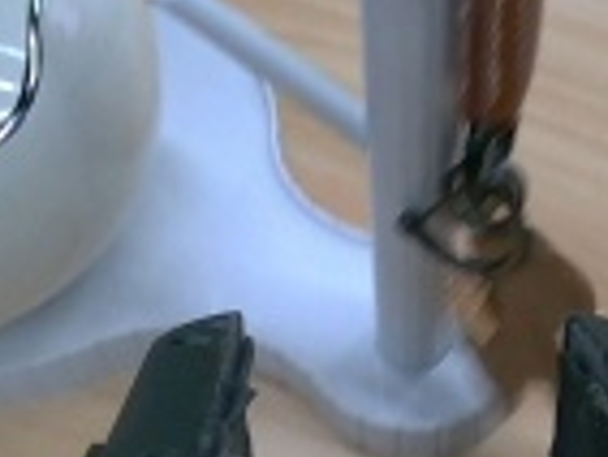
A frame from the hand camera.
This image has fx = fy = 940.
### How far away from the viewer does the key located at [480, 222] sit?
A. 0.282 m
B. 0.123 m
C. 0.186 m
C.

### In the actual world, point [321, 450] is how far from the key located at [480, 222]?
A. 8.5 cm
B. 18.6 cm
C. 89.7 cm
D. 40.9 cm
A.

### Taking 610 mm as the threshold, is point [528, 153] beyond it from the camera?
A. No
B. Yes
A.

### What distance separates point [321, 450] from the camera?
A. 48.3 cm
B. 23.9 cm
B.

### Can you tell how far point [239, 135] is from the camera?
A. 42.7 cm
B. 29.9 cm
B.

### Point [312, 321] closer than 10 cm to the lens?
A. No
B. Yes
A.

